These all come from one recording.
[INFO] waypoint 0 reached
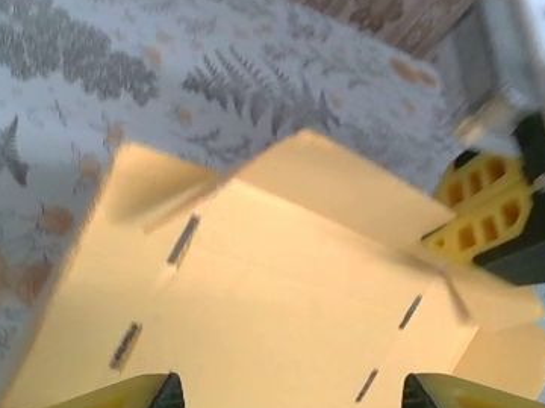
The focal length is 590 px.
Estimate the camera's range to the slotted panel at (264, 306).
Around 24 cm.
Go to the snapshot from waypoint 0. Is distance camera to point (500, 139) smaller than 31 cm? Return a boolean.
true
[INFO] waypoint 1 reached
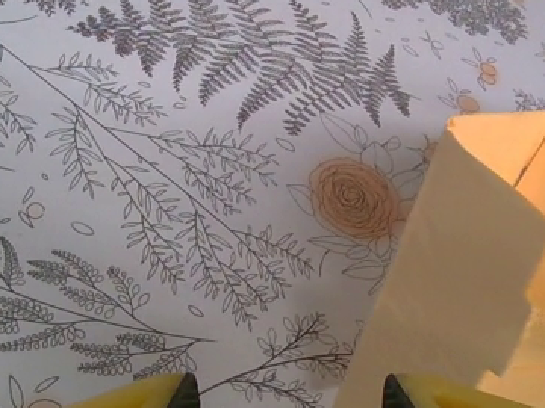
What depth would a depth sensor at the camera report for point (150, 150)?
Maybe 23 cm.
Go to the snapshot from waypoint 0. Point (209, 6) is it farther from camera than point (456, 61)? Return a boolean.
true
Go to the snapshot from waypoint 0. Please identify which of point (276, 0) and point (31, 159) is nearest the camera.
point (31, 159)
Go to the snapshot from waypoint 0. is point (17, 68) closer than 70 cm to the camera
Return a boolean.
true
